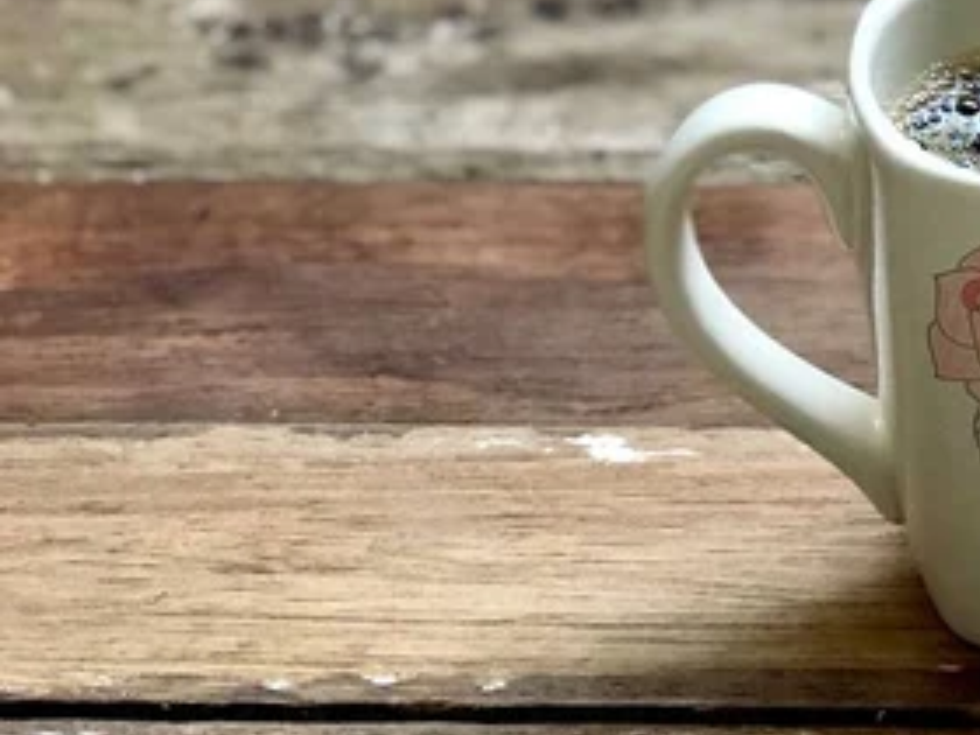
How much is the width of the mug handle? For the mug handle, the width is 34 millimetres.
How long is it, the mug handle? The physical length of the mug handle comes to roughly 73 millimetres.
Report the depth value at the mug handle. The depth at the mug handle is 653 millimetres.
